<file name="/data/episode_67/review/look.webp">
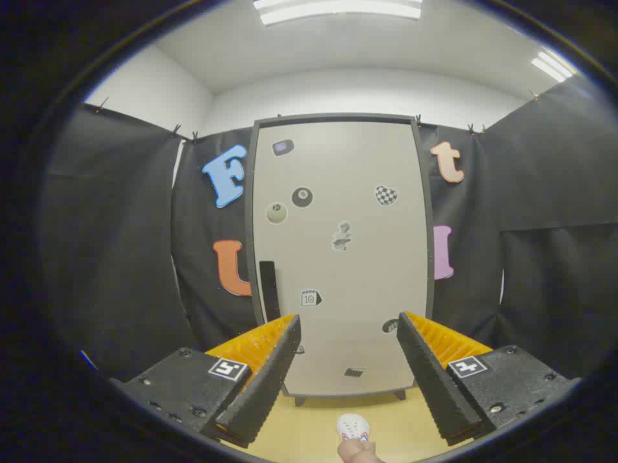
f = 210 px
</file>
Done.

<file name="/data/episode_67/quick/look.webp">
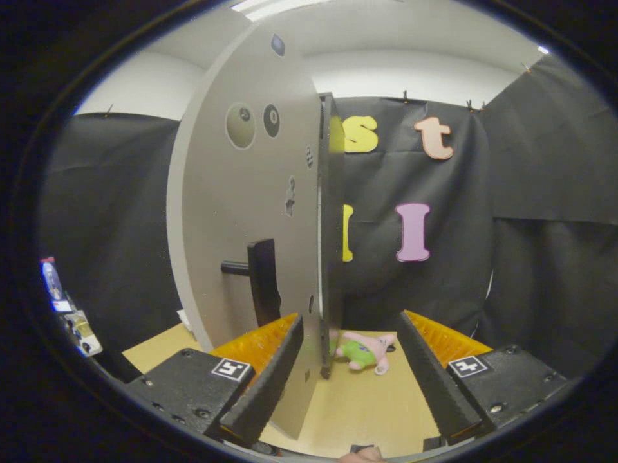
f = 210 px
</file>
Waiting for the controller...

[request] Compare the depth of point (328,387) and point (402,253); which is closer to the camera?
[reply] point (328,387)
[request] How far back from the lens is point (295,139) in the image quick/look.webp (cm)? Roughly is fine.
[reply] roughly 31 centimeters
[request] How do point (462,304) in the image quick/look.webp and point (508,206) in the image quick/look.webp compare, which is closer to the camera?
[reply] point (508,206) in the image quick/look.webp
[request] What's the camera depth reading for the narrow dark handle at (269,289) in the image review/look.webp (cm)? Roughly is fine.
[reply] roughly 42 centimeters
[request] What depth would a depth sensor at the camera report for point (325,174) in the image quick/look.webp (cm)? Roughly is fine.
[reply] roughly 42 centimeters
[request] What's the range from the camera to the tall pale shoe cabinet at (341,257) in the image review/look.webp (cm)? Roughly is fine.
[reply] roughly 42 centimeters
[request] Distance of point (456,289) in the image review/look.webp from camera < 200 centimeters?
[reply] yes
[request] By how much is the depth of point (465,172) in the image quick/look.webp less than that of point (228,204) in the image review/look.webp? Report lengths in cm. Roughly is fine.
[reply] 42 centimeters
